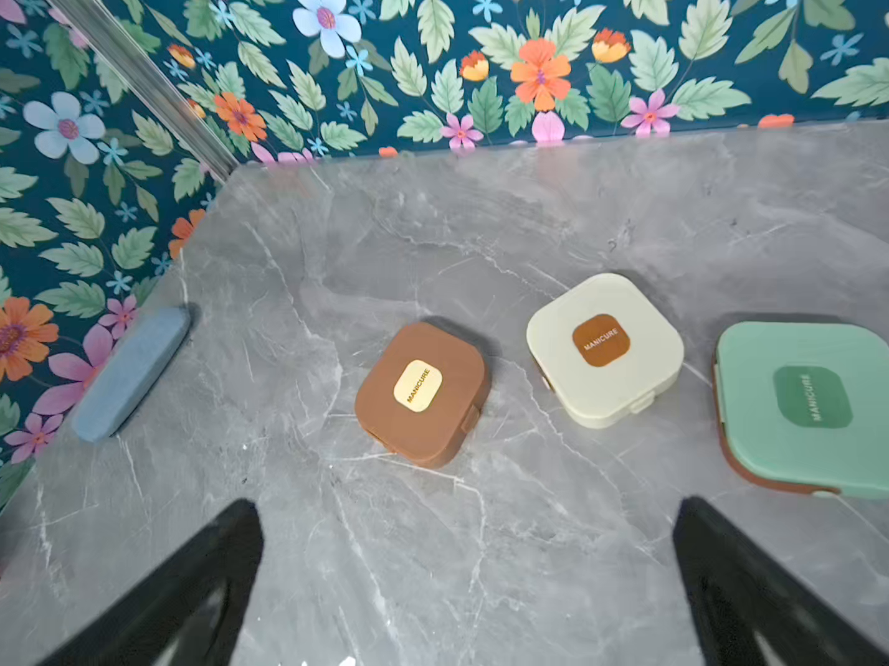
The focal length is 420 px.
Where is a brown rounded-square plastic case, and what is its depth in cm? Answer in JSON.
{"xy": [423, 392], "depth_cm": 37.6}
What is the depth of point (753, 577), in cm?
6.9
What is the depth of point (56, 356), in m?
0.574
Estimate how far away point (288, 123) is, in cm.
63.9
